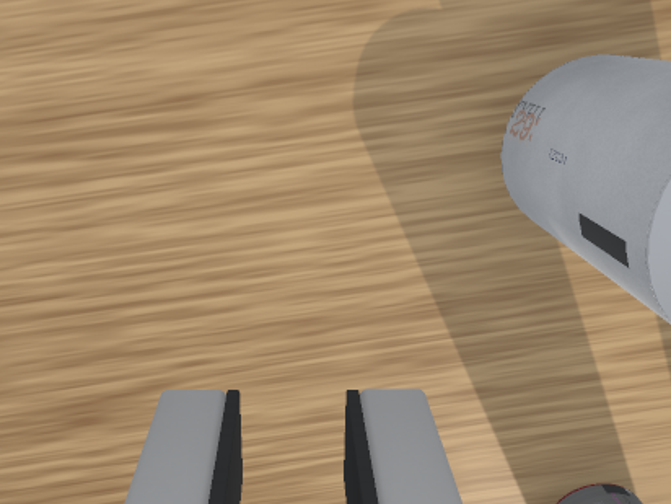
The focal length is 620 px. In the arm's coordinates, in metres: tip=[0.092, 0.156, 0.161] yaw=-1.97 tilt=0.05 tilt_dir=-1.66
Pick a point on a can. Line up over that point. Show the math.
Can: at (622, 175)
Going straight down, the gripper lands at: (273, 198)
Offset right in the image ≈ 0.094 m
Offset up in the image ≈ 0.031 m
Image right, in the arm's axes = (cos(yaw), sin(yaw)) = (cos(-1.97), sin(-1.97)) = (-0.389, -0.921)
Image up, in the arm's axes = (-sin(yaw), cos(yaw)) = (0.921, -0.389)
Move = offset right × image right + offset up × image up = 0.094 × (-0.389, -0.921) + 0.031 × (0.921, -0.389) = (-0.008, -0.099) m
New position = tip + move = (0.092, 0.156) + (-0.008, -0.099) = (0.084, 0.057) m
Length of the move = √((-0.008)² + (-0.099)²) = 0.099 m
Lined up before the move (within 0.02 m)? 0.099 ≥ 0.02, so no
